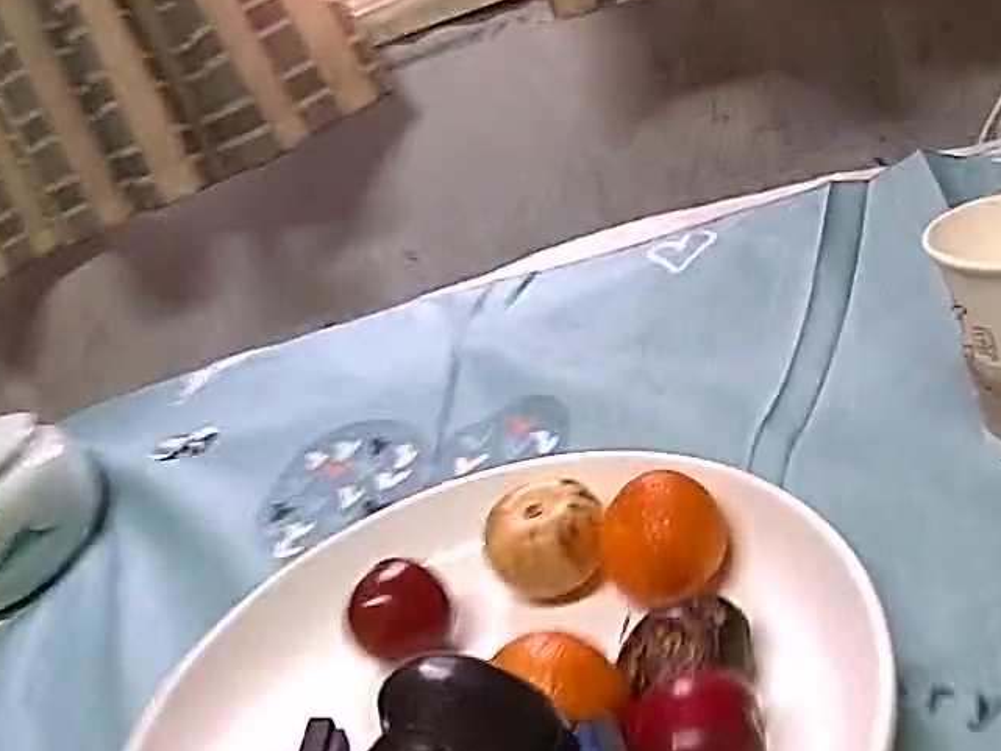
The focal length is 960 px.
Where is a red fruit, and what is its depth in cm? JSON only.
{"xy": [397, 606], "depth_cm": 33.3}
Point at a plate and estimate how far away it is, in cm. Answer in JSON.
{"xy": [275, 664], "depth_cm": 36.5}
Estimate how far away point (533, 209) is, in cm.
106.9
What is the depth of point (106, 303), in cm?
121.1
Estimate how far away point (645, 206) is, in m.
1.05
